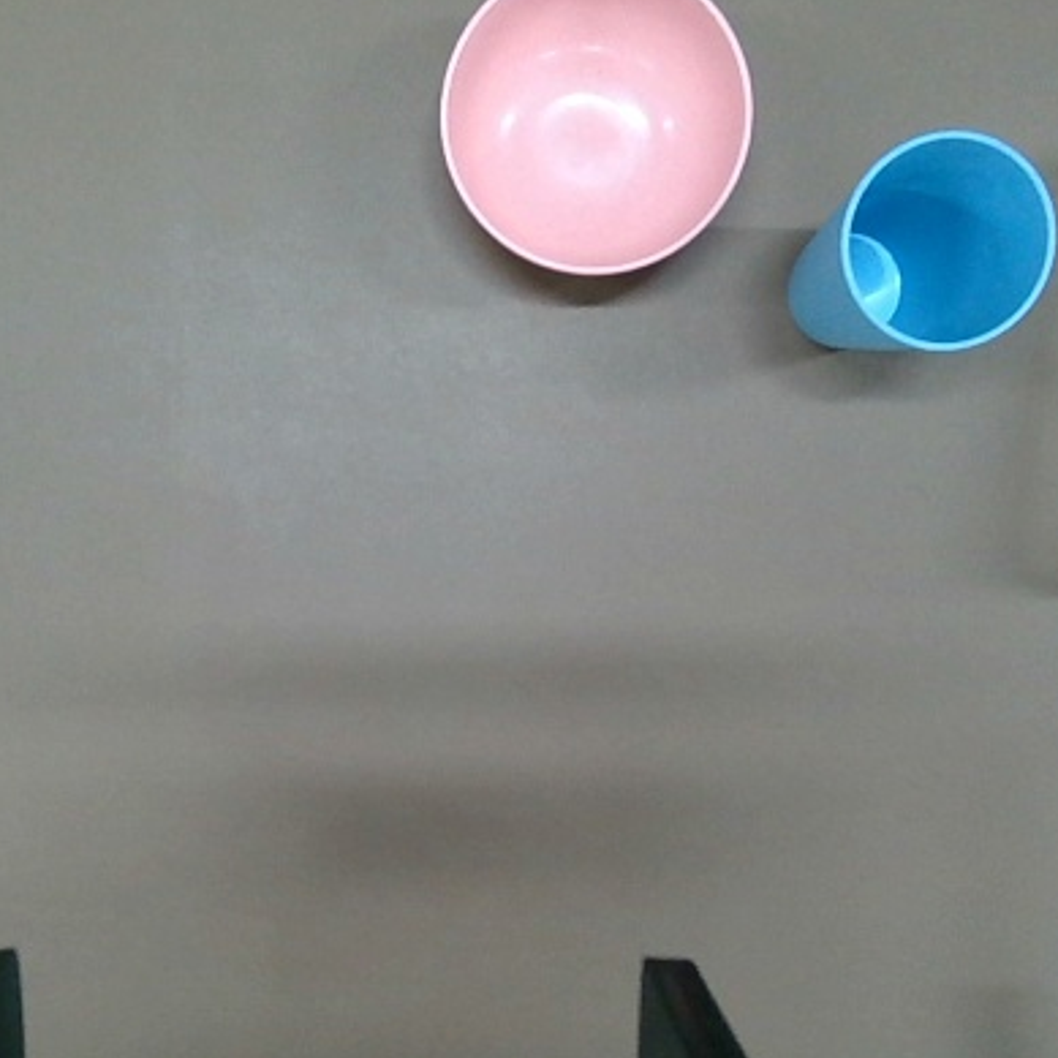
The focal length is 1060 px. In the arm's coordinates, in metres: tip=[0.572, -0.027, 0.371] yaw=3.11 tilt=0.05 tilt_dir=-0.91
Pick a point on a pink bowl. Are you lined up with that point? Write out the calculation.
Pink bowl: at (599, 91)
Spot straight below the gripper: (403, 655)
Gap right in the image ≈ 0.095 m
Gap up in the image ≈ 0.268 m
Image right, in the arm's axes = (cos(yaw), sin(yaw)) = (cos(3.11), sin(3.11)) = (-1.000, 0.032)
Image up, in the arm's axes = (-sin(yaw), cos(yaw)) = (-0.032, -1.000)
Move = gap right · image right + gap up · image up = 0.095 · (-1.000, 0.032) + 0.268 · (-0.032, -1.000) = (-0.104, -0.265) m
Target = tip + move = (0.572, -0.027) + (-0.104, -0.265) = (0.468, -0.292) m
Length of the move = √((-0.104)² + (-0.265)²) = 0.285 m
Lined up (within 0.02 m)? 0.285 ≥ 0.02, so no
